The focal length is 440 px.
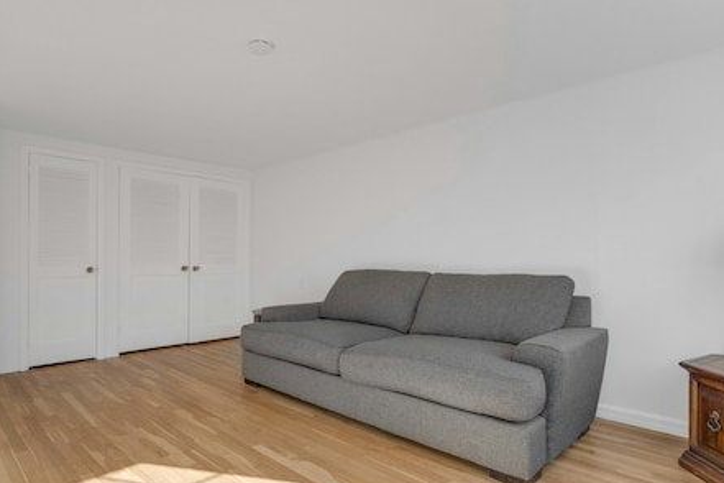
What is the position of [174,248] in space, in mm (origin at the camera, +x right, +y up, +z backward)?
(-2109, -102, -4967)

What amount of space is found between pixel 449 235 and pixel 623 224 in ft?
4.15

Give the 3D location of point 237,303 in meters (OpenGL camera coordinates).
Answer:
(-1.59, -0.80, -5.56)

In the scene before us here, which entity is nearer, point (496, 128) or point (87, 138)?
point (496, 128)

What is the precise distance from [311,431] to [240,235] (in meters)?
3.53

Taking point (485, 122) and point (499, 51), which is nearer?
point (499, 51)

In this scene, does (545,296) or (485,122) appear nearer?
(545,296)

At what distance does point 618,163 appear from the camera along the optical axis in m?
2.80

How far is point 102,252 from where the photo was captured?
4.40 meters

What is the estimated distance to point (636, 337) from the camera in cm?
265

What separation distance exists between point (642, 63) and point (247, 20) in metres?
2.24

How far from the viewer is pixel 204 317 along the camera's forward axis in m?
5.23

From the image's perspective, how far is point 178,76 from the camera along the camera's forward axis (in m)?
2.83

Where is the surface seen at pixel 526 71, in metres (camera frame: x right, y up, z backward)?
(1.00, 1.03, -2.75)

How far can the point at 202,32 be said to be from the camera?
230 cm

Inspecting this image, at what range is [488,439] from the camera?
1.98 meters

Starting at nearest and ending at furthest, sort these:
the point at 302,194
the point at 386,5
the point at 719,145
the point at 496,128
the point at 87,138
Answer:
the point at 386,5 → the point at 719,145 → the point at 496,128 → the point at 87,138 → the point at 302,194

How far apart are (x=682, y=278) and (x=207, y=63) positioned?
302 cm

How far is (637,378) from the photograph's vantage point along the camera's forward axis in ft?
8.64

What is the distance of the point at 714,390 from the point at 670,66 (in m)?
1.83

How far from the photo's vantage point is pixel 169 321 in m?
4.91

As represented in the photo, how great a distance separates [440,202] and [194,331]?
10.8ft

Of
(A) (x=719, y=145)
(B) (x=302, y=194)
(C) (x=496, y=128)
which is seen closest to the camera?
(A) (x=719, y=145)
